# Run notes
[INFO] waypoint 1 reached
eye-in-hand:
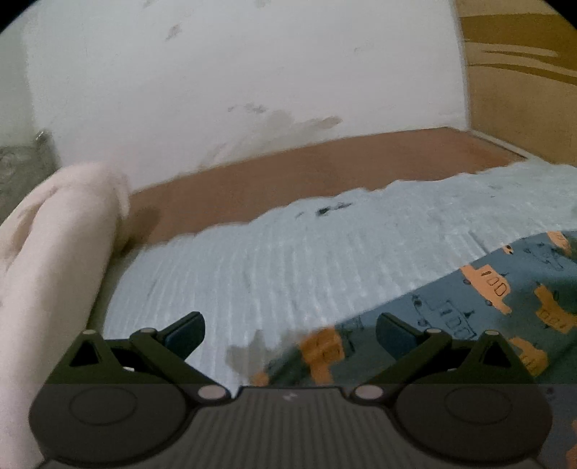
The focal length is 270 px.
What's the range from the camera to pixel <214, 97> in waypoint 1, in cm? 102.4 centimetres
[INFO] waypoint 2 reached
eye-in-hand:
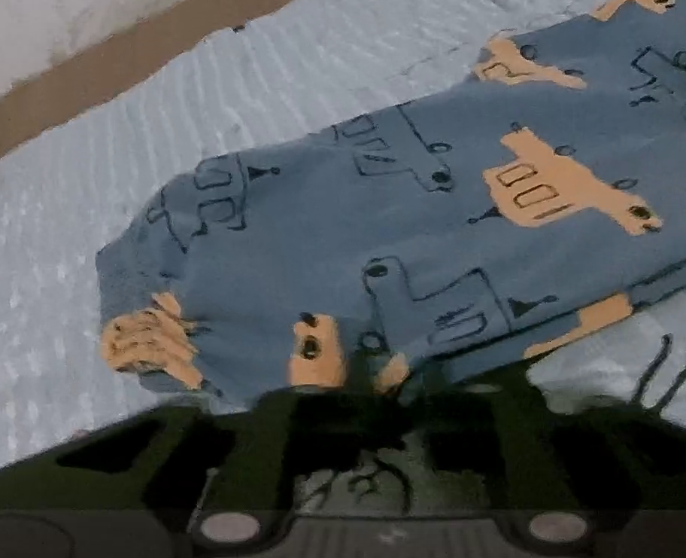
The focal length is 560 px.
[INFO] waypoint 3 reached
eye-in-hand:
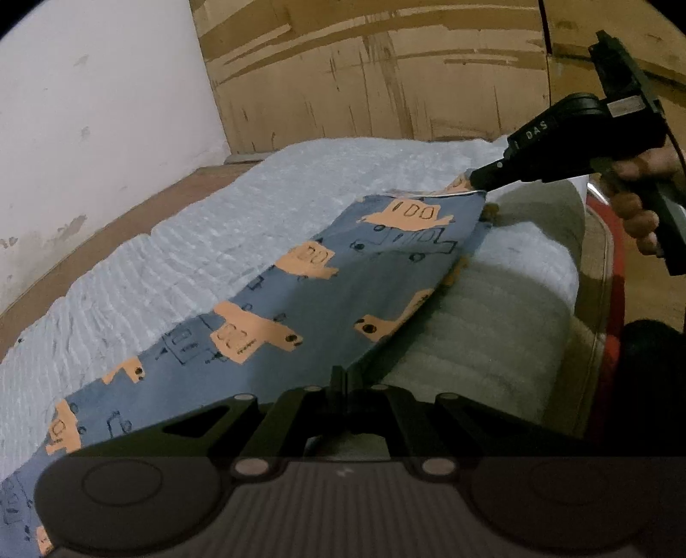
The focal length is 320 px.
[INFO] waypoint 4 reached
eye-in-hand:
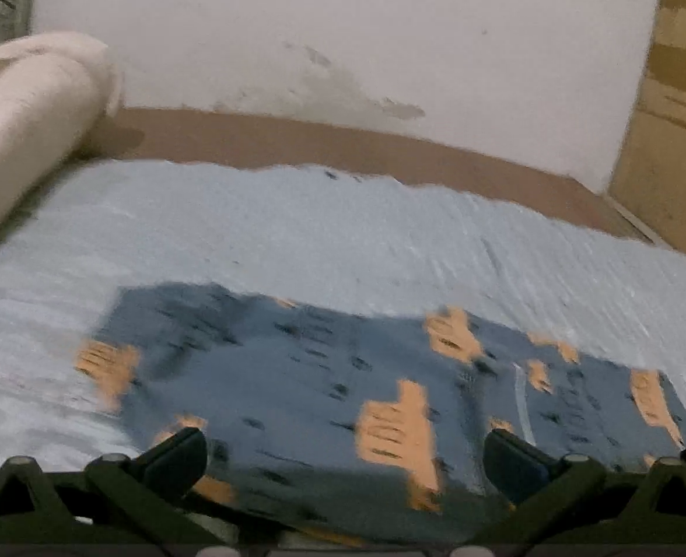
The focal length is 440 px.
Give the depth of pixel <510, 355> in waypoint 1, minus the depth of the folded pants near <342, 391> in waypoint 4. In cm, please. -19.4 centimetres
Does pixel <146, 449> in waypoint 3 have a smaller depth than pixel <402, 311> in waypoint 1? yes
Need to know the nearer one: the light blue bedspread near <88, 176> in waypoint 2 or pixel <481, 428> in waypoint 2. pixel <481, 428> in waypoint 2
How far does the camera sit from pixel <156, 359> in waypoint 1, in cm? 7.3 centimetres
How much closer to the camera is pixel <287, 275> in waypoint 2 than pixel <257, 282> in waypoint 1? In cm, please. 14.9 centimetres
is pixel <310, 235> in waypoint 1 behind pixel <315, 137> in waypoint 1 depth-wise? no
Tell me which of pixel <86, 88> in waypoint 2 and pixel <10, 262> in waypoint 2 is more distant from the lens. pixel <86, 88> in waypoint 2
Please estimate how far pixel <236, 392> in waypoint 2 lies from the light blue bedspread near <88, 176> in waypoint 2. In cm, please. 32.7 centimetres
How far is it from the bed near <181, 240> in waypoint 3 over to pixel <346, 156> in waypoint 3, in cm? 34.1 centimetres
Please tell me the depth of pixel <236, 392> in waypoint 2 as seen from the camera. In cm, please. 18.0 centimetres
